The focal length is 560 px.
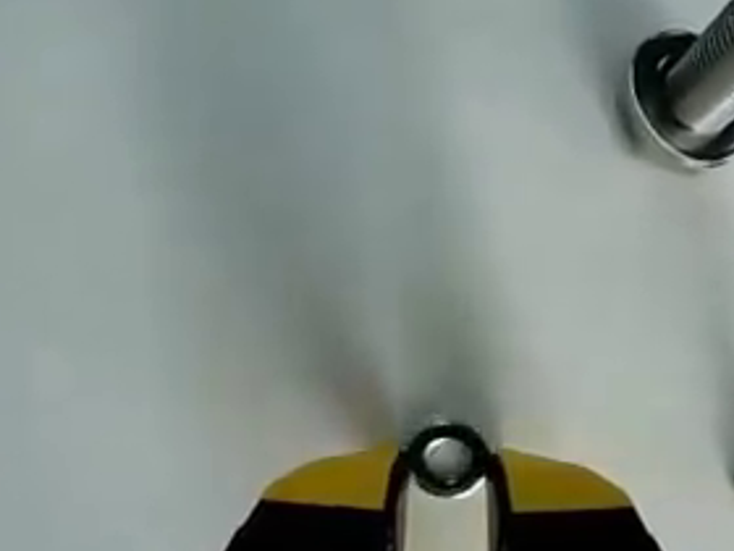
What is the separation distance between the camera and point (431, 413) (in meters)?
0.130

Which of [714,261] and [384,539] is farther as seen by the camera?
[714,261]

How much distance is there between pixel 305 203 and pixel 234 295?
0.029m

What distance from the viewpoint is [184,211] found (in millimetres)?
142

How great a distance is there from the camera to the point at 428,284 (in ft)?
0.438

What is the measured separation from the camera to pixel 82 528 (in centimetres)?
13.6

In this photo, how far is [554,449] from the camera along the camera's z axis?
0.126 m

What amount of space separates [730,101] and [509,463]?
0.293ft

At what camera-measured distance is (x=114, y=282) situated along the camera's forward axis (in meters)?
0.142

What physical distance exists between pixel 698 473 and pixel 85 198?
0.185m

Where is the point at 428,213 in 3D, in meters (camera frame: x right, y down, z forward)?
(0.015, -0.015, 0.135)

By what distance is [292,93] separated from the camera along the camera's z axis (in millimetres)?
143

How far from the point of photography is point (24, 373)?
0.469 ft

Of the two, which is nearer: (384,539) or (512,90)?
(384,539)

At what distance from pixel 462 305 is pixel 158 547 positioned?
106mm

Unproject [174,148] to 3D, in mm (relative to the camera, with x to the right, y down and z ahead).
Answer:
(-54, -34, 145)
